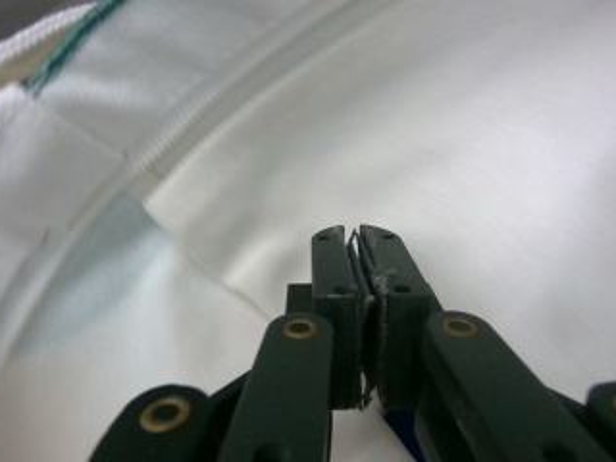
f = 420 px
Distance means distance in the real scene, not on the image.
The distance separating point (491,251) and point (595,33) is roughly 11.8 centimeters.
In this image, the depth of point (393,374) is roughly 8.0 centimeters.
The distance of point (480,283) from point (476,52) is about 11.6 centimeters.
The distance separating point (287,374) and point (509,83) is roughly 19.6 centimeters.
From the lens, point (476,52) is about 20.6 centimeters away.
